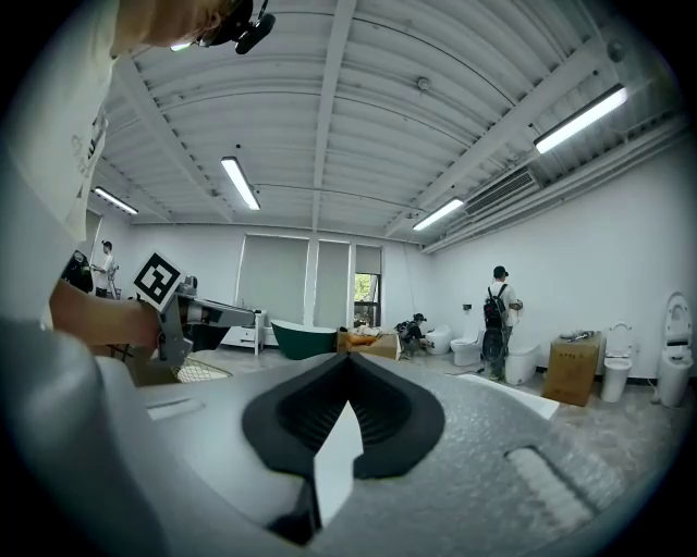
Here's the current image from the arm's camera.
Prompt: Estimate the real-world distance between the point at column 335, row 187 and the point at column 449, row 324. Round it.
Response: Roughly 3.8 m in a straight line.

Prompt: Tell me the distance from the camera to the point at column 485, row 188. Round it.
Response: About 1.7 m from the camera.

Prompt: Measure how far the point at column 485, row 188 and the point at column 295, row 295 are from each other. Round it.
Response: Roughly 3.9 m in a straight line.

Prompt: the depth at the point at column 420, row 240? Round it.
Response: 3.9 m from the camera.

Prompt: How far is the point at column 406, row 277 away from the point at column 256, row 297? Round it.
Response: About 3.6 m apart.

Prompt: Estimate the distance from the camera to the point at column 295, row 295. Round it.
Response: 3.5 m, roughly.

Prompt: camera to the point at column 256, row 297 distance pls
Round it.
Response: The camera is 3.3 m from the point at column 256, row 297.

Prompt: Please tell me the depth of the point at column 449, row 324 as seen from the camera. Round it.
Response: The point at column 449, row 324 sits about 3.5 m away.

